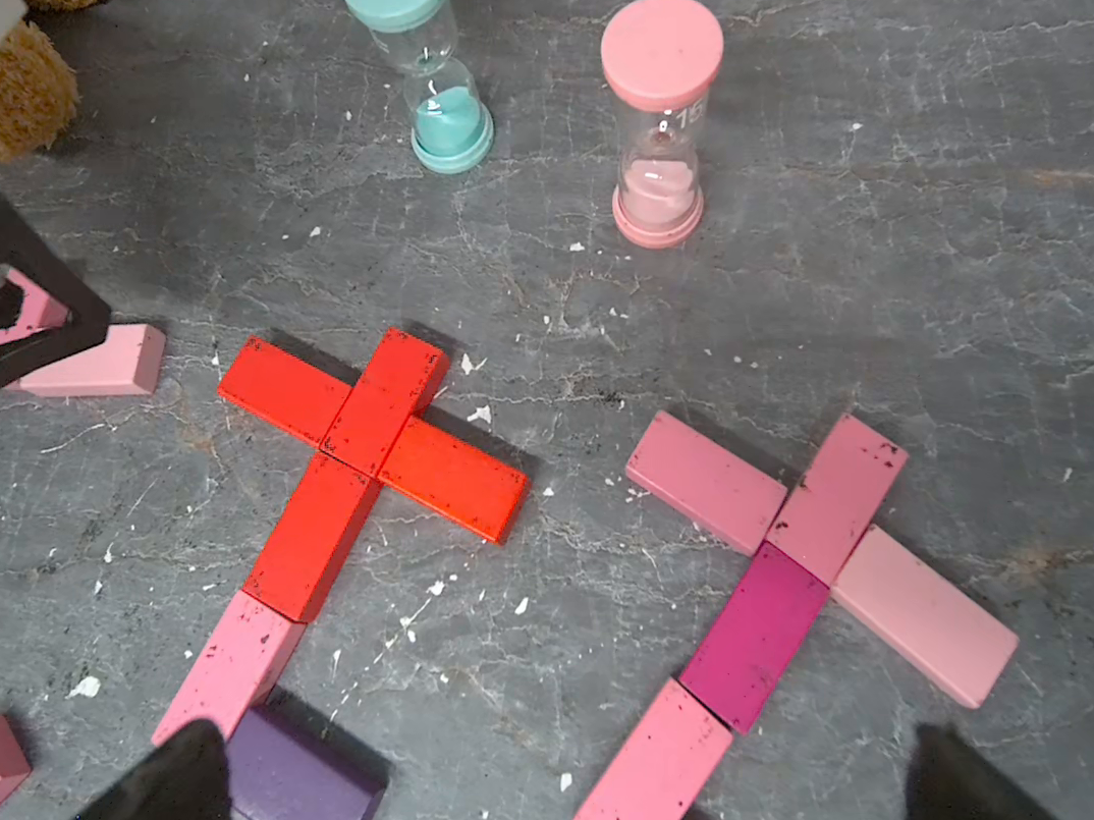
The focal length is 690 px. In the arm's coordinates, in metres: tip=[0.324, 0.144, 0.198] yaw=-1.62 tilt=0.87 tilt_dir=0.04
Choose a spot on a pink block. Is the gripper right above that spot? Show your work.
Pink block: at (669, 756)
Going straight down, the gripper lands at: (625, 707)
Error right in the picture ≈ 0.016 m
Error up in the picture ≈ -0.014 m
Picture right, in the arm's axes = (cos(yaw), sin(yaw)) = (cos(-1.62), sin(-1.62)) = (-0.049, -0.999)
Picture up, in the arm's axes = (-sin(yaw), cos(yaw)) = (0.999, -0.049)
Move = error right × picture right + error up × picture up = 0.016 × (-0.049, -0.999) + (-0.014) × (0.999, -0.049) = (-0.015, -0.015) m
New position = tip + move = (0.324, 0.144) + (-0.015, -0.015) = (0.309, 0.129) m
Distance to move = √((-0.015)² + (-0.015)²) = 0.021 m
Lined up (within 0.02 m)? 0.021 ≥ 0.02, so no
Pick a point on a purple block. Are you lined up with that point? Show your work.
Purple block: at (758, 633)
Going straight down, the gripper lands at: (625, 707)
Error right in the picture ≈ 0.050 m
Error up in the picture ≈ 0.024 m
Picture right, in the arm's axes = (cos(yaw), sin(yaw)) = (cos(-1.62), sin(-1.62)) = (-0.049, -0.999)
Picture up, in the arm's axes = (-sin(yaw), cos(yaw)) = (0.999, -0.049)
Move = error right × picture right + error up × picture up = 0.050 × (-0.049, -0.999) + 0.024 × (0.999, -0.049) = (0.022, -0.051) m
New position = tip + move = (0.324, 0.144) + (0.022, -0.051) = (0.346, 0.093) m
Distance to move = √(0.022² + (-0.051)²) = 0.056 m
Lined up (within 0.02 m)? 0.056 ≥ 0.02, so no
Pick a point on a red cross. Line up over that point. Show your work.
Red cross: at (364, 425)
Going straight down, the gripper lands at: (625, 707)
Error right in the picture ≈ -0.111 m
Error up in the picture ≈ 0.103 m
Picture right, in the arm's axes = (cos(yaw), sin(yaw)) = (cos(-1.62), sin(-1.62)) = (-0.049, -0.999)
Picture up, in the arm's axes = (-sin(yaw), cos(yaw)) = (0.999, -0.049)
Move = error right × picture right + error up × picture up = -0.111 × (-0.049, -0.999) + 0.103 × (0.999, -0.049) = (0.108, 0.106) m
New position = tip + move = (0.324, 0.144) + (0.108, 0.106) = (0.432, 0.250) m
Distance to move = √(0.108² + 0.106²) = 0.151 m
Lined up before the move (within 0.02 m)? 0.151 ≥ 0.02, so no
